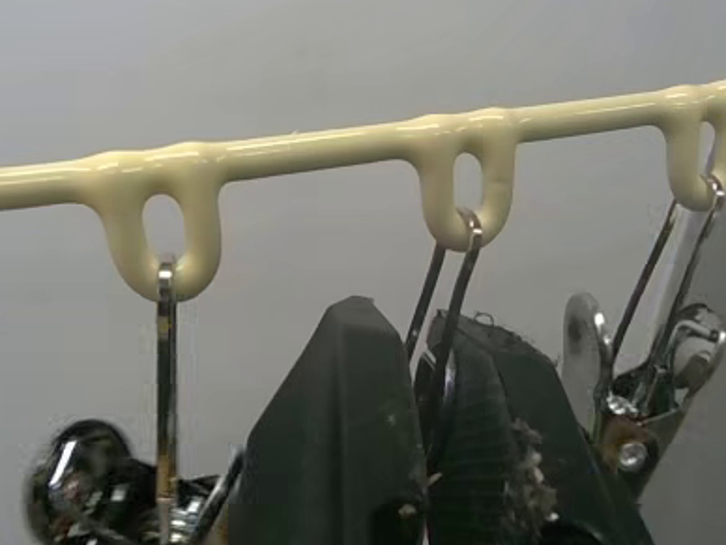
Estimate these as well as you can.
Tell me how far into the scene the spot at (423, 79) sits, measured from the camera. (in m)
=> 0.632m
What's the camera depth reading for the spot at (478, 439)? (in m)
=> 0.076m
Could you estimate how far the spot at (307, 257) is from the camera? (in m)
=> 0.652m
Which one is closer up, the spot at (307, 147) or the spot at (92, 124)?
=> The spot at (307, 147)
